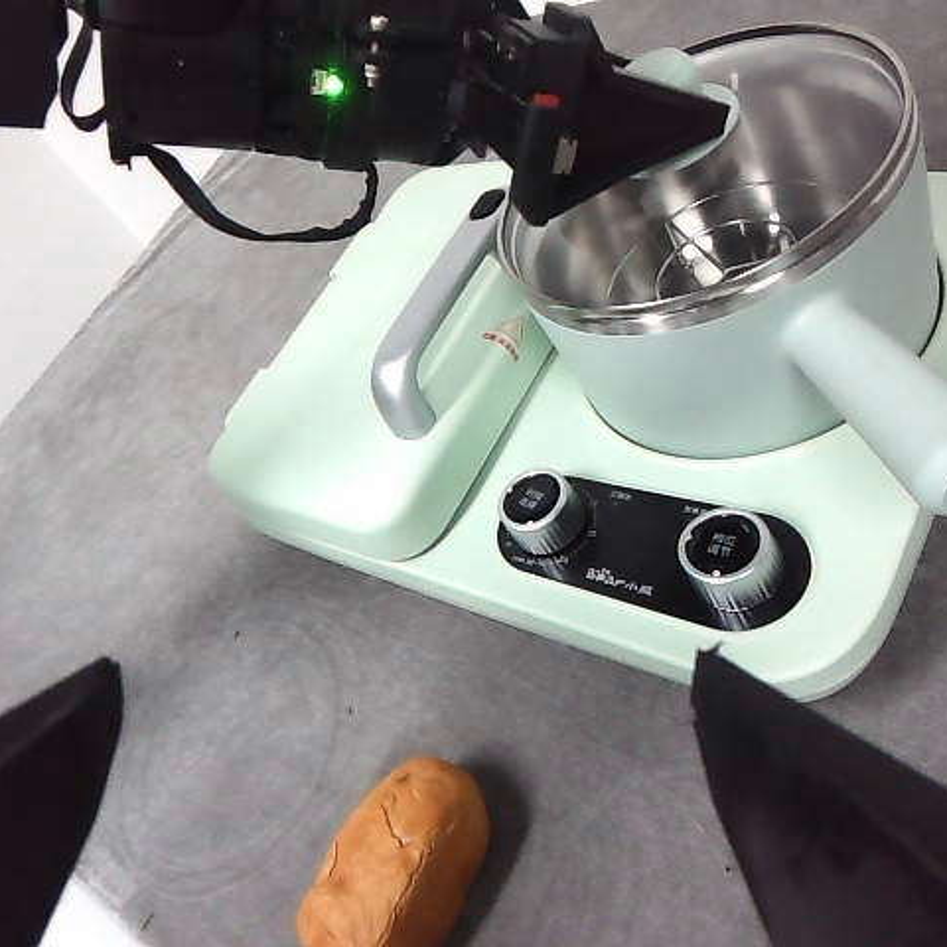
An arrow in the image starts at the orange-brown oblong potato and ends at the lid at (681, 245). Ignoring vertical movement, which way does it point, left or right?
right

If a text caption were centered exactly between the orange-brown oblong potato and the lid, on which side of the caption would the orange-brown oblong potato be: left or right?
left

